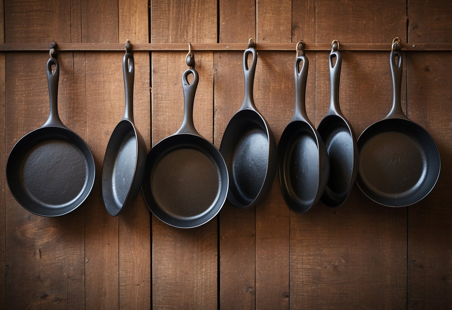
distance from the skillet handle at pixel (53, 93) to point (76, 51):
15 cm
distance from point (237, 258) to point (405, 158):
56 cm
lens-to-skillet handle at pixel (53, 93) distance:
101 cm
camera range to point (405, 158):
105 cm
